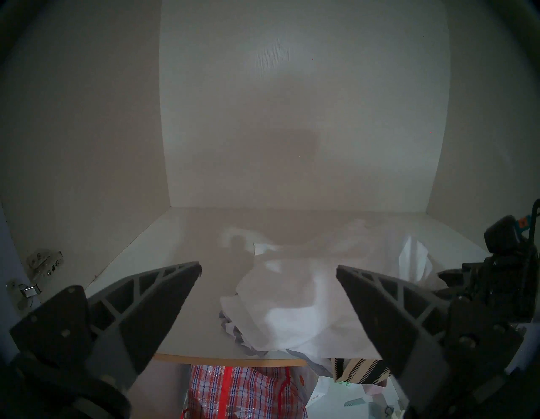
- The point at x=155, y=45 and the point at x=104, y=278: which is further from the camera?
- the point at x=155, y=45
- what is distance of the point at x=282, y=65 to the camera
Answer in centimetres.
- approx. 55.9 cm
- The point at x=78, y=275 — depth? Answer in centimetres.
- approx. 30.3 cm
- I'm wondering how far the point at x=143, y=176 is from the point at x=78, y=275. Answer in centimetres.
- approx. 30.0 cm
- Range to the point at x=143, y=176? Answer in centimetres.
- approx. 52.4 cm
- What's the depth to the point at x=182, y=86? Answer in centimetres.
- approx. 56.8 cm
- What's the distance from my viewpoint to the point at x=181, y=53? Answer in centimetres.
- approx. 53.3 cm
